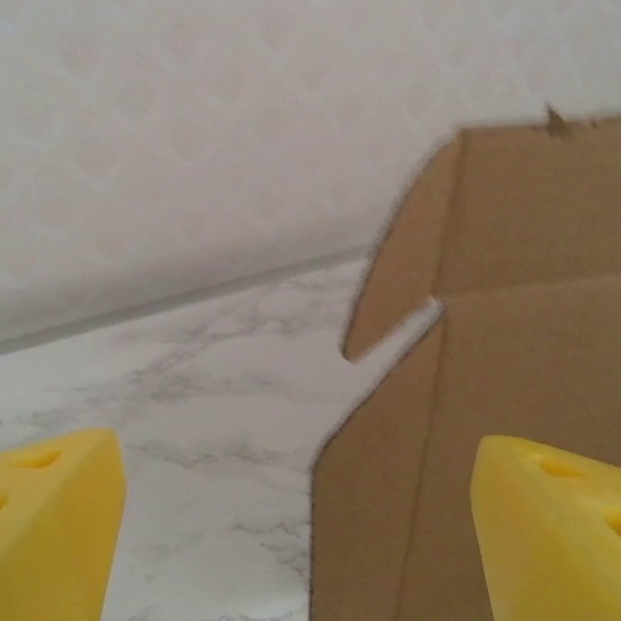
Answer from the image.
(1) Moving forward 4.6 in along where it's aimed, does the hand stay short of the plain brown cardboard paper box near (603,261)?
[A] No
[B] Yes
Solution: A
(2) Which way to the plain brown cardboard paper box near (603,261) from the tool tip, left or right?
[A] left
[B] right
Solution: B
